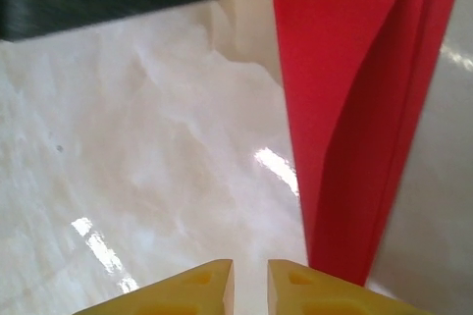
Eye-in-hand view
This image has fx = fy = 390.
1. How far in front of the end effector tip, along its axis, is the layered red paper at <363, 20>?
Around 0.022 m
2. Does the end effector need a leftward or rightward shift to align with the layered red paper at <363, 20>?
Right
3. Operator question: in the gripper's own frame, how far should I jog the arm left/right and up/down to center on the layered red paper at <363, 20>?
Right by 0.026 m and up by 0.057 m
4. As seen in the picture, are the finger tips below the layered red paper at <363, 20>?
Yes
